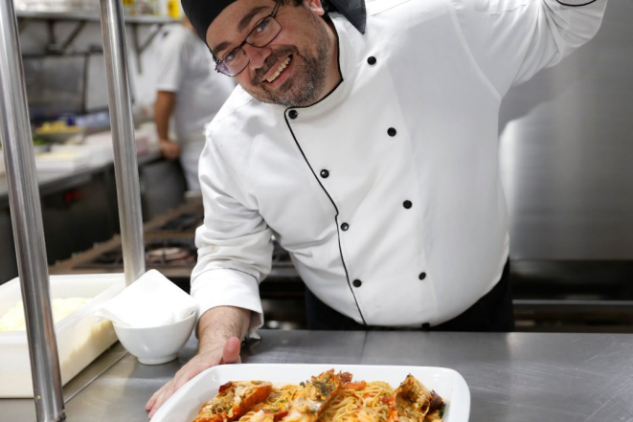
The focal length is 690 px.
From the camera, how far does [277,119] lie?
5.88 feet

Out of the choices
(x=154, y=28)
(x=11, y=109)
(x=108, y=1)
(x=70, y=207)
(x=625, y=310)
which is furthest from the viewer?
(x=154, y=28)

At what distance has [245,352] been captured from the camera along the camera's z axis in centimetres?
163

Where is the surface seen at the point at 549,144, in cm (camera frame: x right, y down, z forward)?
(90, -26, 268)

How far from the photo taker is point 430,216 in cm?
178

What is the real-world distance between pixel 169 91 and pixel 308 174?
2935 millimetres

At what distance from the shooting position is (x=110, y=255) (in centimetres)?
286

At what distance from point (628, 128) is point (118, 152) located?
194cm

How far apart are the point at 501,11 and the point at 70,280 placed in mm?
1319

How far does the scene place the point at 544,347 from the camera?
1521 mm

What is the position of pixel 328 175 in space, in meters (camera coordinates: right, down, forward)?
(0.03, -0.09, 1.77)

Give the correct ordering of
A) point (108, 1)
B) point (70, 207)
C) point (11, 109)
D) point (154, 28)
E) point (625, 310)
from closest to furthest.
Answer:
point (11, 109)
point (108, 1)
point (625, 310)
point (70, 207)
point (154, 28)

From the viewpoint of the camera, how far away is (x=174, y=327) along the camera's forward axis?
1524mm

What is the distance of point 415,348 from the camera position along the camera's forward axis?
5.16 ft

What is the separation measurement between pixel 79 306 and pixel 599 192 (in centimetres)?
201

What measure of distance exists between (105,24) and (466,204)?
39.3 inches

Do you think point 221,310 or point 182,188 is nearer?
point 221,310

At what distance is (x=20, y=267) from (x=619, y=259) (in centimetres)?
228

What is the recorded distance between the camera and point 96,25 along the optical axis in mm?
5883

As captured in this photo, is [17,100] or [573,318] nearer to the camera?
[17,100]

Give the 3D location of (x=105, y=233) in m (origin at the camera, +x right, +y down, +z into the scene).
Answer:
(-1.50, 0.16, 4.89)

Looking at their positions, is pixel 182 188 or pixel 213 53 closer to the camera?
pixel 213 53

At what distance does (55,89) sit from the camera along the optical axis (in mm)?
5426
